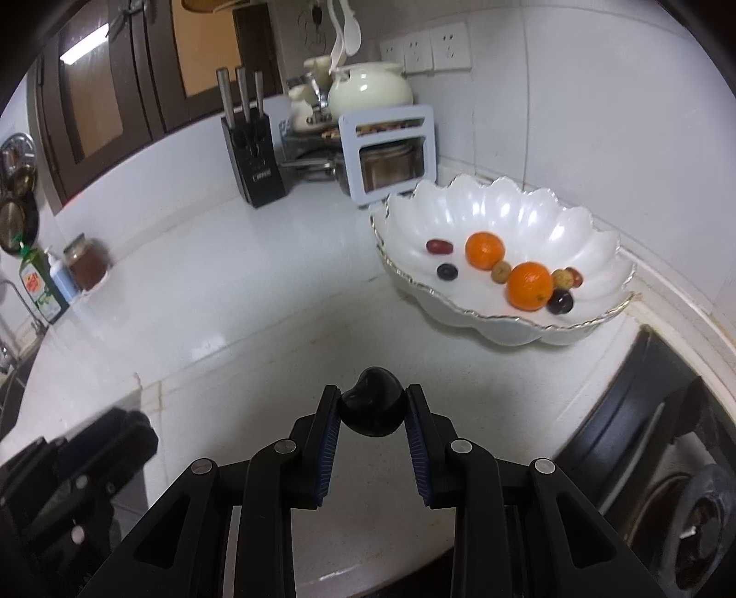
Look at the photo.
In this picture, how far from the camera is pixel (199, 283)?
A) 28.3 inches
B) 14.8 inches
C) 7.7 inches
B) 14.8 inches
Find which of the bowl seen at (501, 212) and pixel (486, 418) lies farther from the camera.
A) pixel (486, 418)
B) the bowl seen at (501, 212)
B) the bowl seen at (501, 212)
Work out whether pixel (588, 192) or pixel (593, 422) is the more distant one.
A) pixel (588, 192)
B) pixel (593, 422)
A) pixel (588, 192)
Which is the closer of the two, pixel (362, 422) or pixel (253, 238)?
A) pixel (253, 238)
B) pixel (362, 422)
B) pixel (362, 422)
